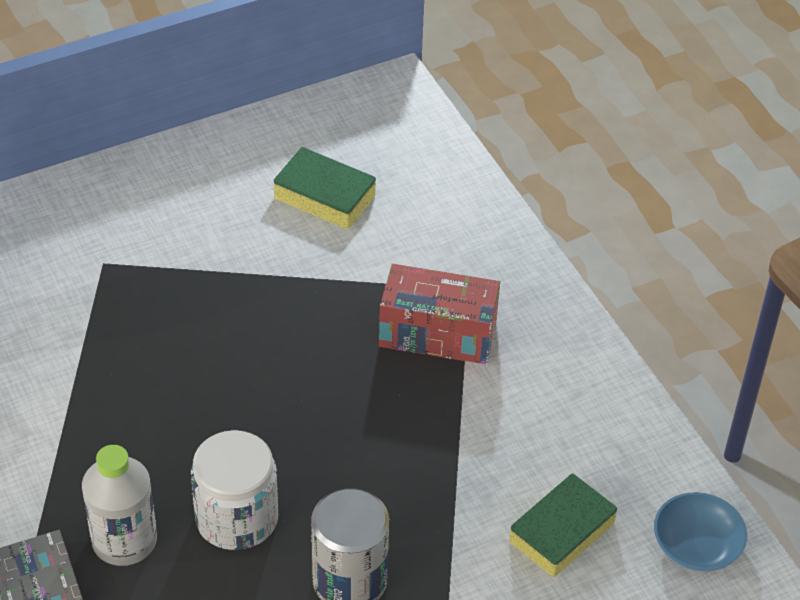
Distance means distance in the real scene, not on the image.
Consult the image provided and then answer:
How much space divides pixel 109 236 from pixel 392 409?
1.346 feet

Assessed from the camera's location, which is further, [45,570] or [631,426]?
[631,426]

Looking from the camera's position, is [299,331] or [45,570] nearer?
[45,570]

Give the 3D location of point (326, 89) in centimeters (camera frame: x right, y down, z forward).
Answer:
(-9.2, -26.3, 232.9)

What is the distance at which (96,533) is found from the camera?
6.002 feet

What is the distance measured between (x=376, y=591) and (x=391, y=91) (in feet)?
2.447

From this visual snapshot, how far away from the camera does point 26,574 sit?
5.968ft

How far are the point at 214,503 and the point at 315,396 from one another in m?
0.231

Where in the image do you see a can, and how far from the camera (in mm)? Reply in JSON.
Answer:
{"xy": [350, 546], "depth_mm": 1749}

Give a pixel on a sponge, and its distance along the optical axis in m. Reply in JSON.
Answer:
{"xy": [562, 524], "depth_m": 1.871}

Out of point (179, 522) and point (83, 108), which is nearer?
point (179, 522)

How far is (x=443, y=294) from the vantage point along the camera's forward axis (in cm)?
201.4

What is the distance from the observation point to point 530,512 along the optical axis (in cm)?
187.9

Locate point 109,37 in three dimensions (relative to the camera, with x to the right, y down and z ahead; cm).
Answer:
(-33.4, -30.2, 214.3)

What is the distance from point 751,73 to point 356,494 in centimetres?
205.1

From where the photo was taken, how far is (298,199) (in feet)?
7.141

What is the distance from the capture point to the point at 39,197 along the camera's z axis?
219.3 cm

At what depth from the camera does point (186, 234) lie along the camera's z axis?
85.02 inches

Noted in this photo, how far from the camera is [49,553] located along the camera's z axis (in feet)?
6.022
